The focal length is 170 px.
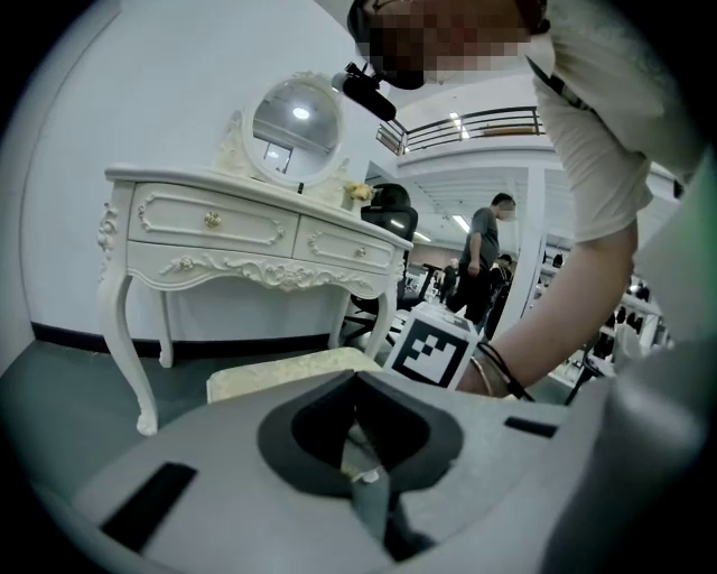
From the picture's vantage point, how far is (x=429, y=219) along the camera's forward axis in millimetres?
4425

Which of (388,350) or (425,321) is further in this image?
(388,350)

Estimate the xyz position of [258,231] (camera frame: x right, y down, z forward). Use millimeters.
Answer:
(-242, -135, 356)

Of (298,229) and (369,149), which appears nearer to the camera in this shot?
(298,229)

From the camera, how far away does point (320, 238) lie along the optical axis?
464mm

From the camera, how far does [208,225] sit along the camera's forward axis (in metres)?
0.266

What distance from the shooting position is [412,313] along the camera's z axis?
5.80 inches

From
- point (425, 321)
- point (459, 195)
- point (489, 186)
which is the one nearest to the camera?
point (425, 321)

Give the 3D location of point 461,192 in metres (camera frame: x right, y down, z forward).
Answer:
(2.211, -2.098, 3.075)

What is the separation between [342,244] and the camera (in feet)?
1.659

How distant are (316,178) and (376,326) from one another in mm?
789

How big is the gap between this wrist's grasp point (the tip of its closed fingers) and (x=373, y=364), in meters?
0.305

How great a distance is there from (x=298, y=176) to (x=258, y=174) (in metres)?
0.192

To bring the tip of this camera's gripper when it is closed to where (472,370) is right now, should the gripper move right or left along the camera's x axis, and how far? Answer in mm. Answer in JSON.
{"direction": "right", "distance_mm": 109}

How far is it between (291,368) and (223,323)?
0.686m

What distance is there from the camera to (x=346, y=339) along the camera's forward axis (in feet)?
4.027

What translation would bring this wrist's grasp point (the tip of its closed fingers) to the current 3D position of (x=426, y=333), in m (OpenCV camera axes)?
(0.050, -0.014, 0.028)

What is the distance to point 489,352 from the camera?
15.1cm

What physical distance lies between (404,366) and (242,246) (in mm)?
411

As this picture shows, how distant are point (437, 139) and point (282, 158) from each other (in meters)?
3.463

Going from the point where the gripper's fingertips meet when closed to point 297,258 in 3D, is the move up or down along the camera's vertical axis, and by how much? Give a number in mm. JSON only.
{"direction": "up", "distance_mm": 136}

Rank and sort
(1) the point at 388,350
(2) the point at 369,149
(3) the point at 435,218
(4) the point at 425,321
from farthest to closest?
(3) the point at 435,218, (1) the point at 388,350, (2) the point at 369,149, (4) the point at 425,321

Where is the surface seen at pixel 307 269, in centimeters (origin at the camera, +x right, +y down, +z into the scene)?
(-14.8, -5.3, 46.6)

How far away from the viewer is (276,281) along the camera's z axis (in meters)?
0.418

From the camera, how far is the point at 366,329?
1.295 metres

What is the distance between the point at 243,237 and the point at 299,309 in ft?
2.220

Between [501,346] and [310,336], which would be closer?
[501,346]
